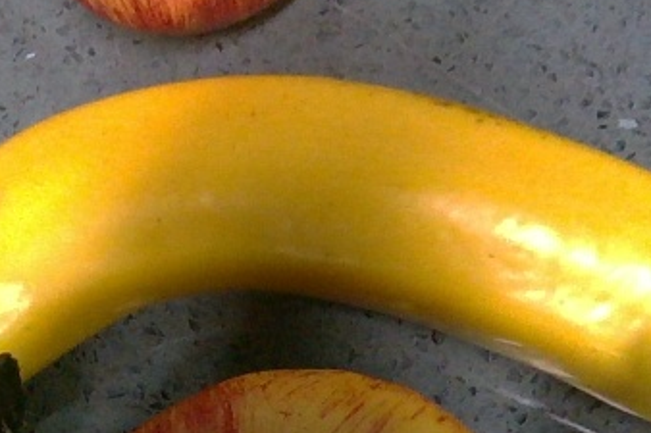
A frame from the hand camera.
- From the jaws, how far left or right is the banana at pixel (455, 218) (meters)? Roughly is fine.
- Right 0.02 m
- Along the gripper's pointing direction, would the banana at pixel (455, 218) lie beyond a 0.05 m advance?
- No
